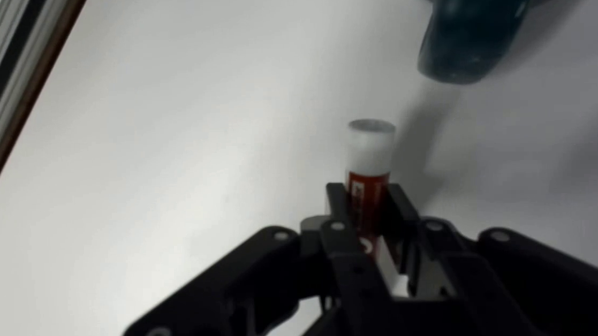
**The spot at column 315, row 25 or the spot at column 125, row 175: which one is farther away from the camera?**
spot at column 125, row 175

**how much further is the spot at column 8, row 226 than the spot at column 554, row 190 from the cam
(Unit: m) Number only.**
0.076

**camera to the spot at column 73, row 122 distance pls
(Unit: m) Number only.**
0.242

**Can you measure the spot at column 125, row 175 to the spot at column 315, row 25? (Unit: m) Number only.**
0.143

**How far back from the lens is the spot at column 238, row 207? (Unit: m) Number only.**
0.222

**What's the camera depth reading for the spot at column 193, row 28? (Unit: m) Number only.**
0.219

